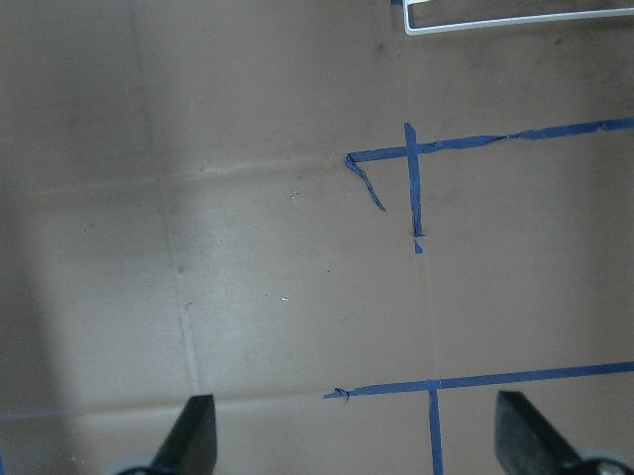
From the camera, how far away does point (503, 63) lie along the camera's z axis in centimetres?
43.1

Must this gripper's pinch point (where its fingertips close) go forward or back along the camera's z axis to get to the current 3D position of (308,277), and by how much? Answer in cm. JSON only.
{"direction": "forward", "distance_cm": 30.8}

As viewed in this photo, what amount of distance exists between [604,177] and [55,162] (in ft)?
1.775

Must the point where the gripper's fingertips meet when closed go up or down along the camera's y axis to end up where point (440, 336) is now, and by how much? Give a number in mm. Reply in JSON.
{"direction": "down", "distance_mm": 44}

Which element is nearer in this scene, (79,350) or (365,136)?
(365,136)

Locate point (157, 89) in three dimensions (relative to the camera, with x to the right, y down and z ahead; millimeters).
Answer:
(-159, -145, 451)

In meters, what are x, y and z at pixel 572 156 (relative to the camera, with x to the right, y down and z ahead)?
(0.241, -0.077, 0.438)

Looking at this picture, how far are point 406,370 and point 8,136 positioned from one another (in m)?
0.472

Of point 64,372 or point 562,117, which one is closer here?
point 562,117

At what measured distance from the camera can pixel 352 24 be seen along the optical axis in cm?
43.3

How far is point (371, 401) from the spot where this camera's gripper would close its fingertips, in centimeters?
34.5

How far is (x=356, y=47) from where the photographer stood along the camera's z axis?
1.430ft

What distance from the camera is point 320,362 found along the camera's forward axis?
48.0 centimetres

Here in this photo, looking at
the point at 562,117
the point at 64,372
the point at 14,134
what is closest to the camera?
the point at 562,117

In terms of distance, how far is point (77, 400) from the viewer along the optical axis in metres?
0.501

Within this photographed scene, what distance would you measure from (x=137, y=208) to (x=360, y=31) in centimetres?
28.0

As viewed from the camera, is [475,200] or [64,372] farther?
[64,372]

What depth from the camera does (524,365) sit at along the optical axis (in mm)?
468

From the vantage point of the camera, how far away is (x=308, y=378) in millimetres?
483

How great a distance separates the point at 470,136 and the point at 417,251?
12.2cm

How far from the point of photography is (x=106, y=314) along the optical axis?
0.485 meters

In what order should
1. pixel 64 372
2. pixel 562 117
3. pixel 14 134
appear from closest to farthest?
pixel 562 117 → pixel 14 134 → pixel 64 372

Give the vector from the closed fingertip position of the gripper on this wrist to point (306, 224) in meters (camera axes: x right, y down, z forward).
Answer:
(-0.024, -0.071, 0.301)

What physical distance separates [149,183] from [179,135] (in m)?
0.058

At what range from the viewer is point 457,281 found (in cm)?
46.0

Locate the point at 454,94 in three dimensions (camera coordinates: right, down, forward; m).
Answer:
(0.128, -0.136, 0.437)

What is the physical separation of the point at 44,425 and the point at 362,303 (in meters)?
0.378
